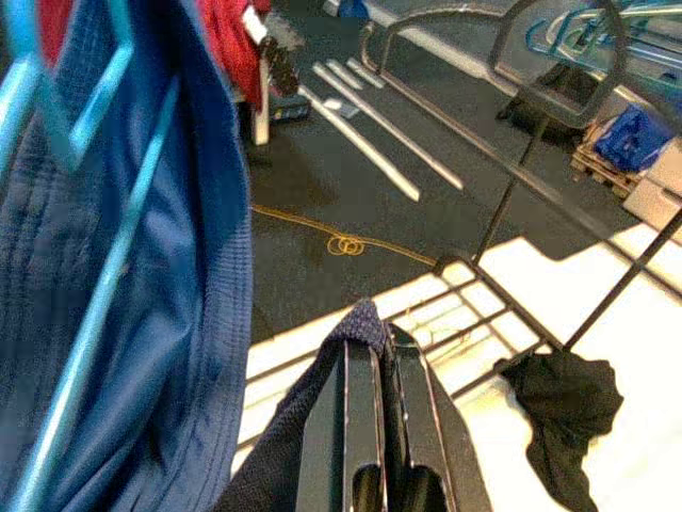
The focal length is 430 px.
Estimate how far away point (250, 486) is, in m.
0.094
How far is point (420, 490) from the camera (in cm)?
6.6
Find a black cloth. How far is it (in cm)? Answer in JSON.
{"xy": [564, 400], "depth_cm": 91.3}
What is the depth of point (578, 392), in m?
0.900
